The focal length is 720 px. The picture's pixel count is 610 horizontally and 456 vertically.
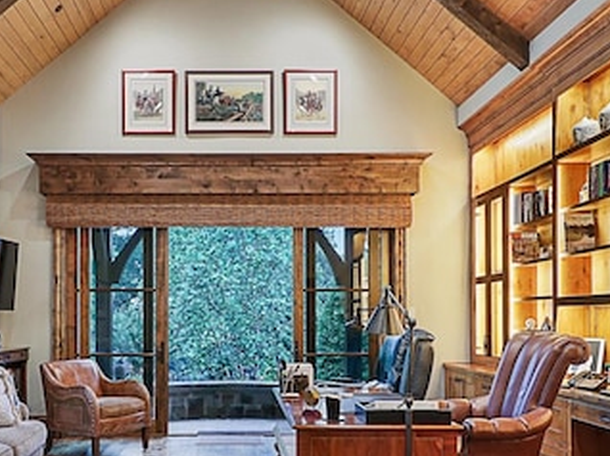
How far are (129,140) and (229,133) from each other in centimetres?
100

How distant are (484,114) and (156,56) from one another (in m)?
3.22

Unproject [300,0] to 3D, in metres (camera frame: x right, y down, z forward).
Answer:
(-0.08, -2.24, 7.56)

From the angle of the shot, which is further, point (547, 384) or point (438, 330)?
point (438, 330)

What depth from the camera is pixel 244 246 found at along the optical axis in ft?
31.2

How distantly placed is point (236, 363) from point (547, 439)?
17.2ft

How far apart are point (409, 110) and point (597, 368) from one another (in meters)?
3.56

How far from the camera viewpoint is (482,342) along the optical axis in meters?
7.25

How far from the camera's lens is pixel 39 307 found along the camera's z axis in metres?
6.97

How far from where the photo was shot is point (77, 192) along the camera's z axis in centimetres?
700

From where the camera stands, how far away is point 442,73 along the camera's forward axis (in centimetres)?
735

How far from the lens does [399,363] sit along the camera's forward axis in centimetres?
550

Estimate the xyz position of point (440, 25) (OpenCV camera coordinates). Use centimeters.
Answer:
(115, -174, 674)

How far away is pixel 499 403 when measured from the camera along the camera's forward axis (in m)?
4.27

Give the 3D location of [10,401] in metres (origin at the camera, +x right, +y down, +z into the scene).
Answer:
(-2.05, 1.20, 4.75)

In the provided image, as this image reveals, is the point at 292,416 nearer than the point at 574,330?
Yes

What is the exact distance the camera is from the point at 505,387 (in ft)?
14.1

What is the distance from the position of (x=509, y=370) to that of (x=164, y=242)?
383cm

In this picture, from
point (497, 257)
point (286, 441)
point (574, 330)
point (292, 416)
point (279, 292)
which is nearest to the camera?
point (292, 416)

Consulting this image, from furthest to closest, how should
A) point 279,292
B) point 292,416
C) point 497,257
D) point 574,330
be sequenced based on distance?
point 279,292, point 497,257, point 574,330, point 292,416

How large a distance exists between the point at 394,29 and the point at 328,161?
53.9 inches

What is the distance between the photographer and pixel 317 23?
7566 mm

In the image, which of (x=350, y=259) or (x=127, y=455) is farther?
(x=350, y=259)
